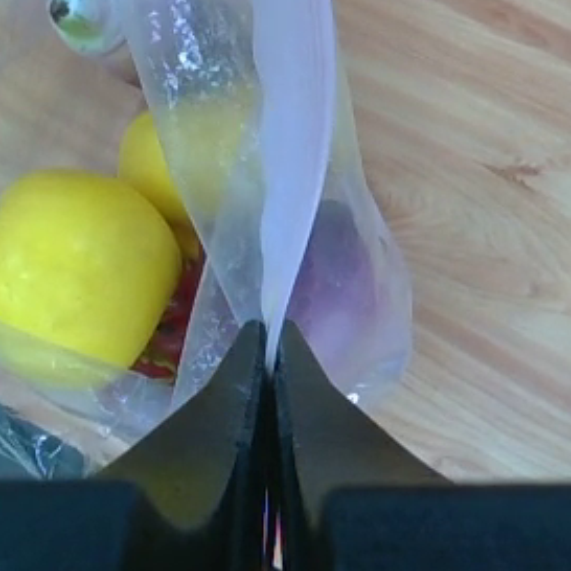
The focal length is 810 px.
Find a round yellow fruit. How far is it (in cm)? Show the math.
Position in the image: (67, 270)
Endpoints: (41, 342), (109, 176)
Span in the image = √((109 - 41)² + (342 - 176)²) = 179 px
Actual span ≈ 6.2 cm
Distance from the camera = focal length × actual span / span in the image = 810 × 6.2 / 179 = 28.1 cm
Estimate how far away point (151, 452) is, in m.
0.088
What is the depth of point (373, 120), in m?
0.370
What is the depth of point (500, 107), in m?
0.365
